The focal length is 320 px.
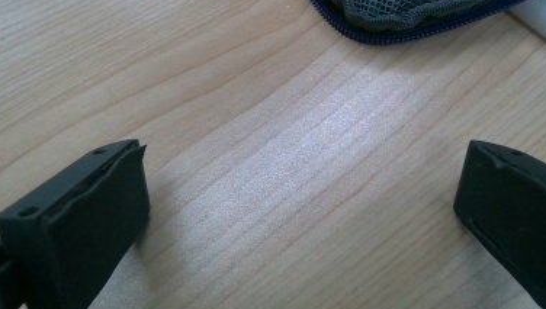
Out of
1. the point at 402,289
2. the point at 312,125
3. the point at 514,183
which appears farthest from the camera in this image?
the point at 312,125

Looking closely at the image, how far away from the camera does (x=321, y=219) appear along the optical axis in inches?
3.82

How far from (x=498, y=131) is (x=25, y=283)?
13.7 cm

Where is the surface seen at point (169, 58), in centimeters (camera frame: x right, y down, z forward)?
(-3.9, -3.6, 12.1)

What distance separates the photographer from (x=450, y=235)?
0.094 metres

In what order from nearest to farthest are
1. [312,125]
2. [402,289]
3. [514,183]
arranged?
[514,183] → [402,289] → [312,125]

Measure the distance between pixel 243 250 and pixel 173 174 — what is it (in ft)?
0.110

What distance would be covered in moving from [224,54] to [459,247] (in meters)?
0.104

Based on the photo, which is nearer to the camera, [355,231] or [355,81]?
[355,231]

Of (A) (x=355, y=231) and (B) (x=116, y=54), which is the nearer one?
(A) (x=355, y=231)

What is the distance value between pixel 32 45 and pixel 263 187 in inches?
4.17

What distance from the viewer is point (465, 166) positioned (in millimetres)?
80

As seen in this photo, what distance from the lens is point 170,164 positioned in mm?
105

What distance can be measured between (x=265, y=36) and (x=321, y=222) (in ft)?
0.245

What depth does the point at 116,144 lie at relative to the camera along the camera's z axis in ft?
0.264

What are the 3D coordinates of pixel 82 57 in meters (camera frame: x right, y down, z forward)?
(-0.072, -0.037, 0.121)

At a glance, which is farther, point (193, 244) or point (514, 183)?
point (193, 244)

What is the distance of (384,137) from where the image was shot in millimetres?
107

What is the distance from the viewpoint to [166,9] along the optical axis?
0.130 m

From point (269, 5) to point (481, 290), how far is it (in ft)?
0.413

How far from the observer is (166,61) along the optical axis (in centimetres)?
12.0

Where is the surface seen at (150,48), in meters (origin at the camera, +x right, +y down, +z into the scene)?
(-0.047, -0.041, 0.122)

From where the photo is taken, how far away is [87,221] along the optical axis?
0.210ft
